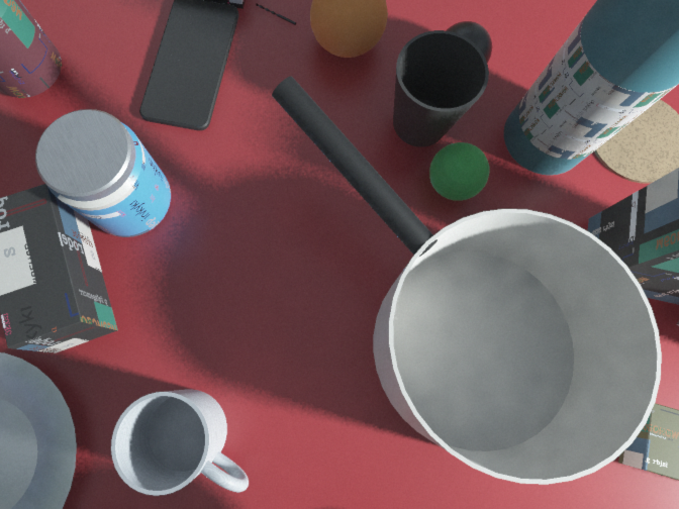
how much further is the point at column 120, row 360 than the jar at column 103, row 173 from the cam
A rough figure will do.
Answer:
approximately 7 cm
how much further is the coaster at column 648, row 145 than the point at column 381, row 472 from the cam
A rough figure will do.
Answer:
approximately 9 cm
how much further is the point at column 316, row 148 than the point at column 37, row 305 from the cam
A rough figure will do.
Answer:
approximately 13 cm
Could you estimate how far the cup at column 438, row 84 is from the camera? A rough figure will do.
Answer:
approximately 51 cm
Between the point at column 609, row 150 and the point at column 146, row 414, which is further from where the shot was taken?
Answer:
the point at column 609, row 150
